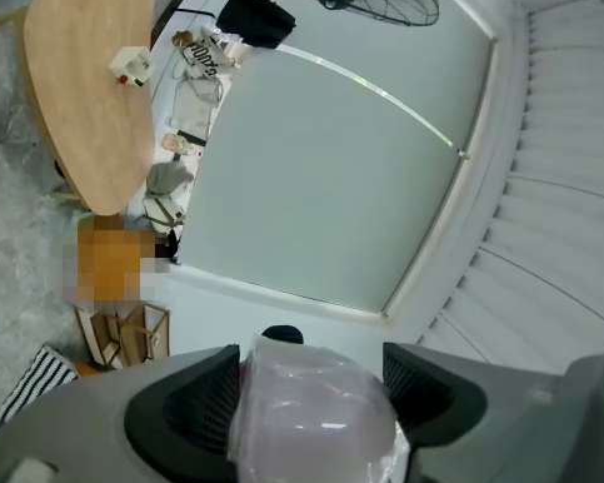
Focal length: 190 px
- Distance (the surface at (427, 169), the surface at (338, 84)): 1.02m
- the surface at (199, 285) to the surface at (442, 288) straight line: 2.10m
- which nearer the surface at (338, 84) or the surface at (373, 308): the surface at (338, 84)
